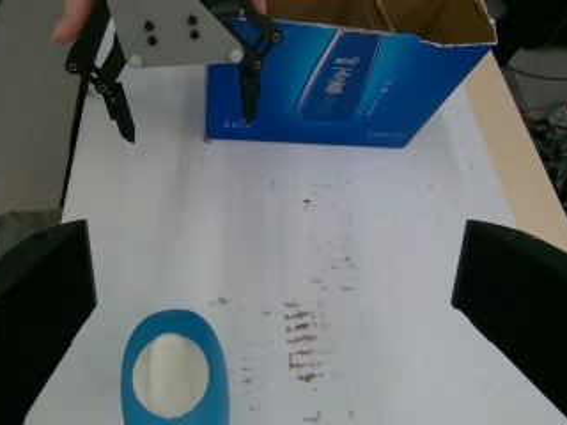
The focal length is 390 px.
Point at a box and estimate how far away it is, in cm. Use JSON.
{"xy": [372, 57], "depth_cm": 34.1}
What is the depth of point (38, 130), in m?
1.204
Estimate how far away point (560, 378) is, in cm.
7.0
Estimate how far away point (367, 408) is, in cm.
34.0
